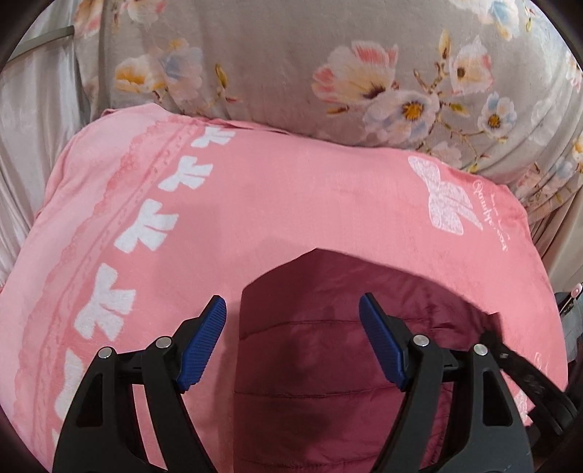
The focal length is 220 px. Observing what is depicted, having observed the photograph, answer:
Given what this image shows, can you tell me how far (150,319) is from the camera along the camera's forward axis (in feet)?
0.74

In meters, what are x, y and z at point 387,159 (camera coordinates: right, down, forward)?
(0.258, -0.207, 0.539)

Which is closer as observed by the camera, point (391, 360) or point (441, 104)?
point (391, 360)

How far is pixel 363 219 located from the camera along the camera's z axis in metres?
0.39

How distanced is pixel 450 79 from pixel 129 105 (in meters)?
0.88

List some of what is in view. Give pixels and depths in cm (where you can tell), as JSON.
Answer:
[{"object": "dark maroon quilted jacket", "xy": [310, 364]}, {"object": "grey floral-print pillow", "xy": [276, 65], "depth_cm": 37.9}]

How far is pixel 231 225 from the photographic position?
34.8 cm

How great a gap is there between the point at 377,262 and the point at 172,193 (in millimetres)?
383

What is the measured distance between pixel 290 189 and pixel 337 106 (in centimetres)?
24.5

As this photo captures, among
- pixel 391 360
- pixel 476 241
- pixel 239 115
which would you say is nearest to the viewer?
pixel 391 360

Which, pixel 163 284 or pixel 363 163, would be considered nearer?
pixel 163 284

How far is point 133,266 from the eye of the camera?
267 millimetres

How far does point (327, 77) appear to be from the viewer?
1.271 ft

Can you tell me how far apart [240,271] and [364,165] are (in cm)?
37.5

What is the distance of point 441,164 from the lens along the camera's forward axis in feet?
1.82

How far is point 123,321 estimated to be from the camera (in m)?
0.21

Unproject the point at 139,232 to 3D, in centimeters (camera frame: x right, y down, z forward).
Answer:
(-24.9, -0.7, 30.7)

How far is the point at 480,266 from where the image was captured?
1.134ft
